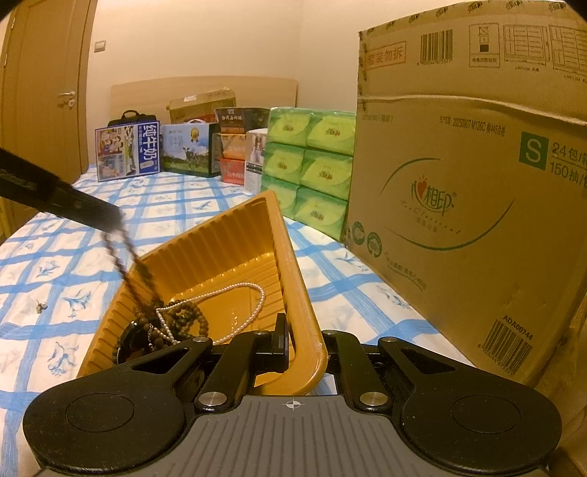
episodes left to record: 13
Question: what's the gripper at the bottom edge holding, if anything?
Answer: the rim of the shiny gold-brown tray

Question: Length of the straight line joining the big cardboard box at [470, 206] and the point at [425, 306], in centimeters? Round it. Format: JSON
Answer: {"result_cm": 15}

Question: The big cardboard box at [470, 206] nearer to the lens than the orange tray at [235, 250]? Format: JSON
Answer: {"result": true}

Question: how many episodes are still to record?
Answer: 13 episodes

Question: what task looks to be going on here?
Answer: moving strings of beads into or out of a container

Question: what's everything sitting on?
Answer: a bed with a blue and white patterned sheet

